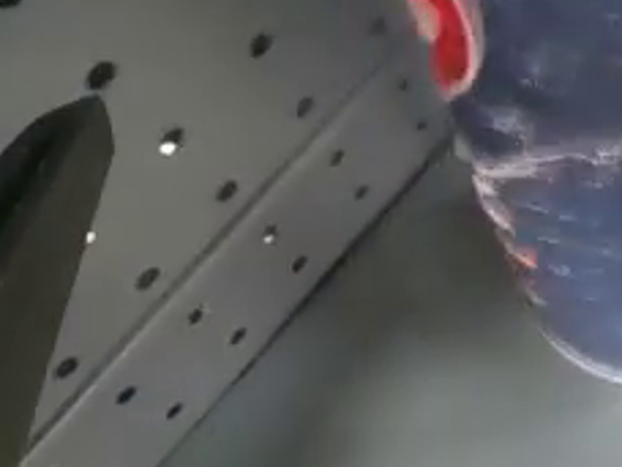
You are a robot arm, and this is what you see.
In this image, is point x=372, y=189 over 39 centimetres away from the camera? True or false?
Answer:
False
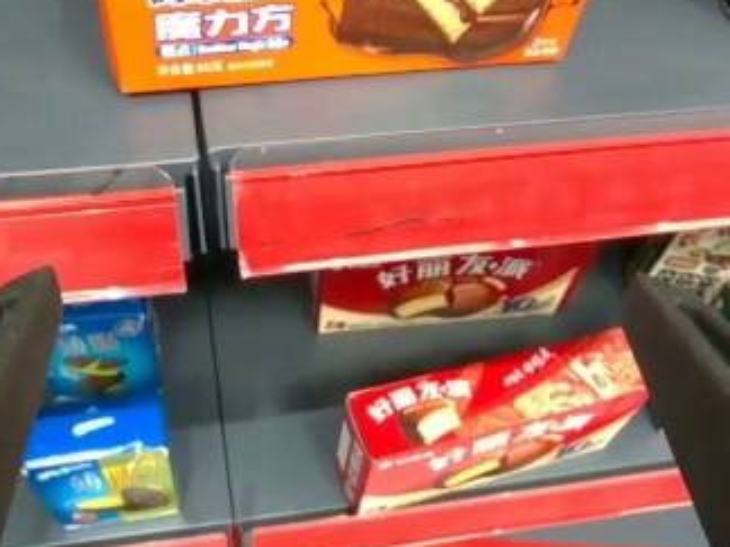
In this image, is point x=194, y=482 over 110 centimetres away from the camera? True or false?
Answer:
False
